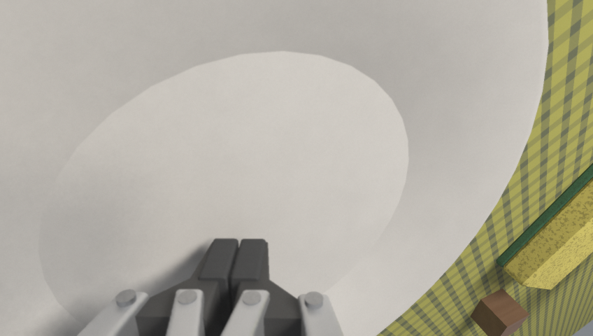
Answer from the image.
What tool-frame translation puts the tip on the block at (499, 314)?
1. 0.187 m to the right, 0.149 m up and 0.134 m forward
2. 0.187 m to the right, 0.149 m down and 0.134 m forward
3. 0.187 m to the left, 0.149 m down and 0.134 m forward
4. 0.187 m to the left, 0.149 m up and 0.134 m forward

2. 0.187 m to the right, 0.149 m down and 0.134 m forward

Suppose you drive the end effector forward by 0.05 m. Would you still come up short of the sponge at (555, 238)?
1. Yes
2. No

1. Yes

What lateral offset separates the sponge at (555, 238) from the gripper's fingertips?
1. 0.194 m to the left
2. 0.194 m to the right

2. 0.194 m to the right

